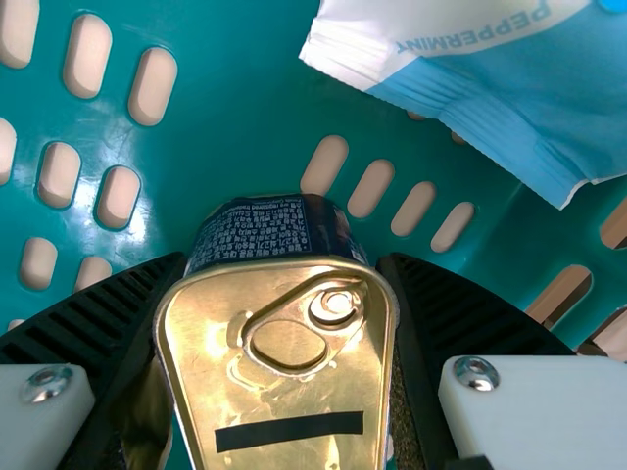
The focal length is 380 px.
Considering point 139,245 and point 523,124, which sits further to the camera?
point 139,245

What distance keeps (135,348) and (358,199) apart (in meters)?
0.080

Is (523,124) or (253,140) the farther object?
(253,140)

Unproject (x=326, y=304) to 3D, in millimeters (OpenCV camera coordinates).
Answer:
(3, 18, 91)

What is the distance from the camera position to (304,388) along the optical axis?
0.099 metres

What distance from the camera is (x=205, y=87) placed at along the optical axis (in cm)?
11.0

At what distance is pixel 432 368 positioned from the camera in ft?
0.248

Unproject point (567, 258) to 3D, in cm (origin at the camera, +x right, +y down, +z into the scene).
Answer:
(7.5, 0.9, 11.1)

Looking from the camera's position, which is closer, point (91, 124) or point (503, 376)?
point (503, 376)

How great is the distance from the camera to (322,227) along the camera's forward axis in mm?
101

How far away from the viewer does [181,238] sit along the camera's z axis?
13.1 centimetres

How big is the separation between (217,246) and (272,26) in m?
0.062

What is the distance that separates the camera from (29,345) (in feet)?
0.254

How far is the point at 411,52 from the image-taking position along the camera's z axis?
0.082 metres

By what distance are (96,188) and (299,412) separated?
9.2 cm

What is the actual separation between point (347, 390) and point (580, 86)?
0.088 metres

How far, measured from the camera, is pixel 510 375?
0.066m
